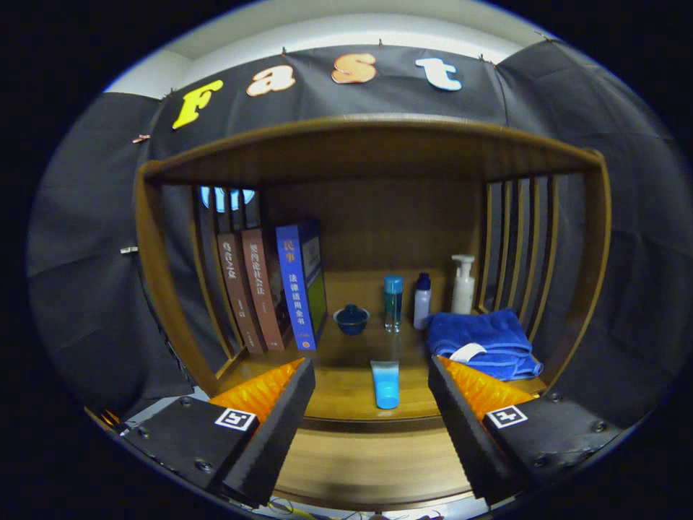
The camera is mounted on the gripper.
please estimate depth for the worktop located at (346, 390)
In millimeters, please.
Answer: The worktop located at (346, 390) sits about 304 millimeters away.
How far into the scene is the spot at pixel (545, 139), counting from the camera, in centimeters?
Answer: 14.0 centimeters, roughly.
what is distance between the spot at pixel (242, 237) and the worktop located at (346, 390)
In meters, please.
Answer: About 0.315 meters.
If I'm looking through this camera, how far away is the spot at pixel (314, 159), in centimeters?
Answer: Close to 29.6 centimeters.
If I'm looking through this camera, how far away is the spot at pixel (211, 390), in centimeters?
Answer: Looks like 26.1 centimeters.
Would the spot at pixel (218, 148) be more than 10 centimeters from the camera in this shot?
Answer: yep
